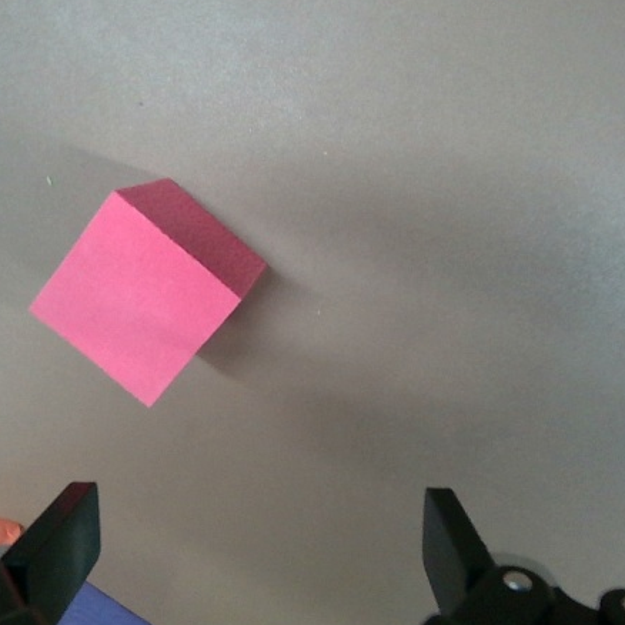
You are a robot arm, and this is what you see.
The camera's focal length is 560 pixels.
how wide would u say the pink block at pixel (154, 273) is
Approximately 5.8cm
